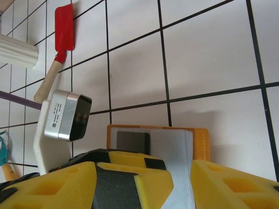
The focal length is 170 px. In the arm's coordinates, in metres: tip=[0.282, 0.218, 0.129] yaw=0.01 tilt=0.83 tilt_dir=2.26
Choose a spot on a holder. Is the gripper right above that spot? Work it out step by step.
Holder: pixel (201, 141)
Going straight down, the gripper lands at: (199, 150)
Offset right in the picture ≈ 0.002 m
Offset up in the picture ≈ 0.010 m
Picture right, in the arm's axes = (cos(yaw), sin(yaw)) = (cos(0.01), sin(0.01)) = (1.000, 0.010)
Picture up, in the arm's axes = (-sin(yaw), cos(yaw)) = (-0.010, 1.000)
Move = offset right * picture right + offset up * picture up = 0.002 * (1.000, 0.010) + 0.010 * (-0.010, 1.000) = (0.002, 0.010) m
Target = tip + move = (0.282, 0.218) + (0.002, 0.010) = (0.284, 0.228) m
Length of the move = sqrt(0.002^2 + 0.010^2) = 0.010 m
Lined up (within 0.02 m)? 0.010 < 0.02, so yes
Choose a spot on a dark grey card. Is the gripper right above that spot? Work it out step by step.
Dark grey card: pixel (133, 140)
Going straight down, the gripper lands at: (199, 150)
Offset right in the picture ≈ -0.087 m
Offset up in the picture ≈ 0.010 m
Picture right, in the arm's axes = (cos(yaw), sin(yaw)) = (cos(0.01), sin(0.01)) = (1.000, 0.010)
Picture up, in the arm's axes = (-sin(yaw), cos(yaw)) = (-0.010, 1.000)
Move = offset right * picture right + offset up * picture up = -0.087 * (1.000, 0.010) + 0.010 * (-0.010, 1.000) = (-0.087, 0.009) m
Target = tip + move = (0.282, 0.218) + (-0.087, 0.009) = (0.195, 0.227) m
Length of the move = sqrt((-0.087)^2 + 0.009^2) = 0.087 m
Lined up (within 0.02 m)? 0.087 >= 0.02, so no
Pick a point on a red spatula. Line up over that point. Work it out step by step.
Red spatula: pixel (63, 30)
Going straight down, the gripper lands at: (199, 150)
Offset right in the picture ≈ -0.255 m
Offset up in the picture ≈ 0.228 m
Picture right, in the arm's axes = (cos(yaw), sin(yaw)) = (cos(0.01), sin(0.01)) = (1.000, 0.010)
Picture up, in the arm's axes = (-sin(yaw), cos(yaw)) = (-0.010, 1.000)
Move = offset right * picture right + offset up * picture up = -0.255 * (1.000, 0.010) + 0.228 * (-0.010, 1.000) = (-0.257, 0.225) m
Target = tip + move = (0.282, 0.218) + (-0.257, 0.225) = (0.025, 0.443) m
Length of the move = sqrt((-0.257)^2 + 0.225^2) = 0.342 m
Lined up already (within 0.02 m)? 0.342 >= 0.02, so no
